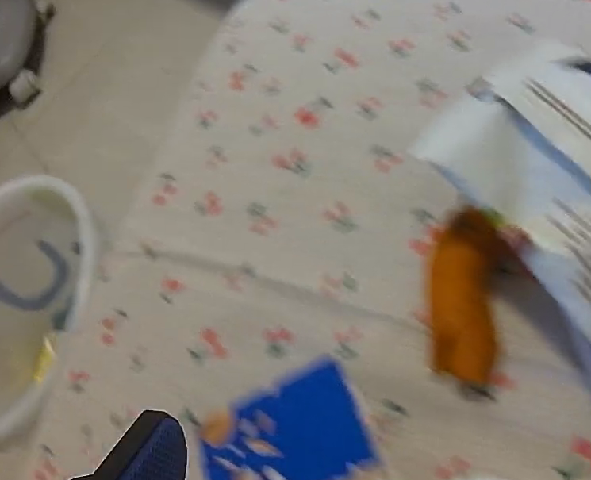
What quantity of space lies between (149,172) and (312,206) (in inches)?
4.65

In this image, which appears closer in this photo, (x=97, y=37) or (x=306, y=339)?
(x=306, y=339)

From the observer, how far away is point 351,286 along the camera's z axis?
0.227m

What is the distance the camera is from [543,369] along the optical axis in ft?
0.593

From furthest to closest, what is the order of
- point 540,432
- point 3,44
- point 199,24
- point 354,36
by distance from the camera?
point 3,44
point 199,24
point 354,36
point 540,432

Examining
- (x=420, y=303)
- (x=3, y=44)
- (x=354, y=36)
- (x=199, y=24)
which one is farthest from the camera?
(x=3, y=44)

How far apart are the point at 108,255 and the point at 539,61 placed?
231 millimetres

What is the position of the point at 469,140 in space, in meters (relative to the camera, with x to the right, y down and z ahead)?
(0.054, -0.032, 0.181)

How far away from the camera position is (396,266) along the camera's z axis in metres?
0.223

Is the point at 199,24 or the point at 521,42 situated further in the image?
the point at 199,24

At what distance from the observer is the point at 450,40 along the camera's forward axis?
27.0 cm

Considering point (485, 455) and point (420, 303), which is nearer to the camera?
point (485, 455)

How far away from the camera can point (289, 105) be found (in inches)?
11.61

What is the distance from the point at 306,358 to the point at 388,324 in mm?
33

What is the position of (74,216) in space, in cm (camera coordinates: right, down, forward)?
(-14.7, -1.5, 37.3)

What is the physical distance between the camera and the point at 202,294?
0.257 metres

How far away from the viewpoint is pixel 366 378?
0.677 ft

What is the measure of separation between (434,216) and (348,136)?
0.204 feet

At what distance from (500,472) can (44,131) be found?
1.007 m

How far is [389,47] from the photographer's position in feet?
0.933

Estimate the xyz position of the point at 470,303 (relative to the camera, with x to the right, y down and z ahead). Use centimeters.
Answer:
(5.7, 2.1, 18.9)

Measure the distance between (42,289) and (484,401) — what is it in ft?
1.298

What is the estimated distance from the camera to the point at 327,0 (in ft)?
1.093
